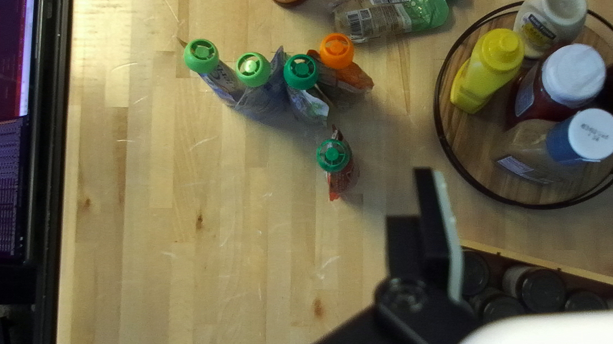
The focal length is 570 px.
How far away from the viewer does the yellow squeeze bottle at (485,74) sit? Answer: The depth is 54.0 cm.
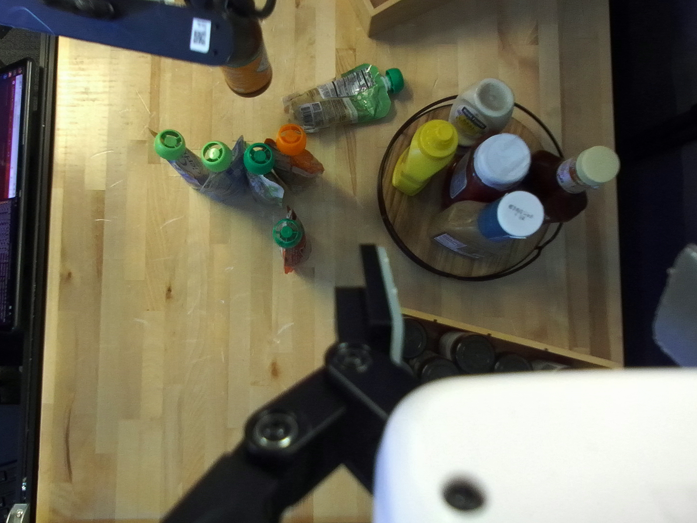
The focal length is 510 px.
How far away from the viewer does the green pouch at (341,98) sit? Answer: The depth is 67.4 cm.
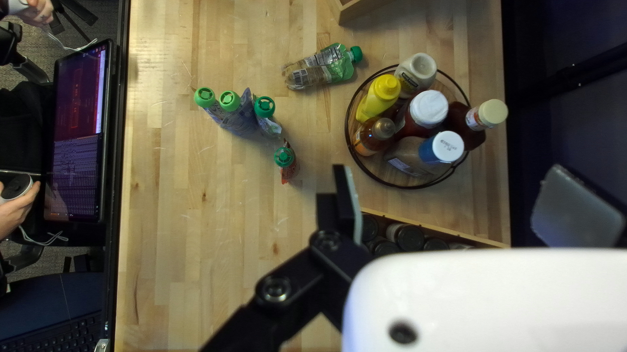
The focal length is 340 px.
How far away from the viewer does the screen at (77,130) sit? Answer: The depth is 71.1 cm.
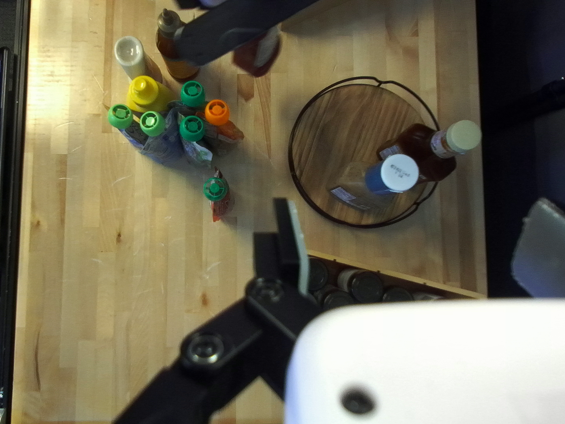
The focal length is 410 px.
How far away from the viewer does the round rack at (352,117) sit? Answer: The depth is 68.1 cm.
